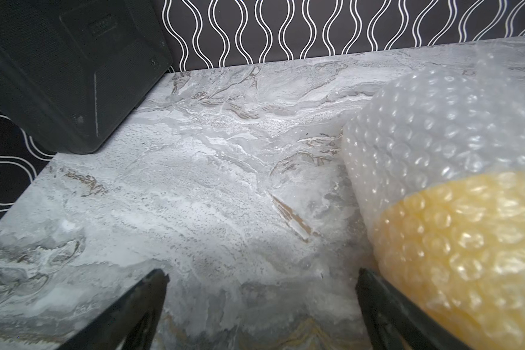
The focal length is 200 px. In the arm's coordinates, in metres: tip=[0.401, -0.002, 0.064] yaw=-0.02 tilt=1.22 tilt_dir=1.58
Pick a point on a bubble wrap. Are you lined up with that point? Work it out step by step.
Bubble wrap: pixel (489, 247)
Where the gripper would land if it went straight down: (271, 309)
Error right in the picture ≈ 0.088 m
Error up in the picture ≈ 0.005 m
Picture right, in the arm's axes = (cos(yaw), sin(yaw)) = (cos(-0.02), sin(-0.02)) = (1.000, -0.020)
Picture up, in the arm's axes = (-sin(yaw), cos(yaw)) = (0.020, 1.000)
Move = error right · picture right + error up · picture up = 0.088 · (1.000, -0.020) + 0.005 · (0.020, 1.000) = (0.088, 0.003) m
Goal = tip + move = (0.401, -0.002) + (0.088, 0.003) = (0.489, 0.001) m
Distance to move = √(0.088² + 0.003²) = 0.088 m
Lined up (within 0.02 m)? 0.088 ≥ 0.02, so no
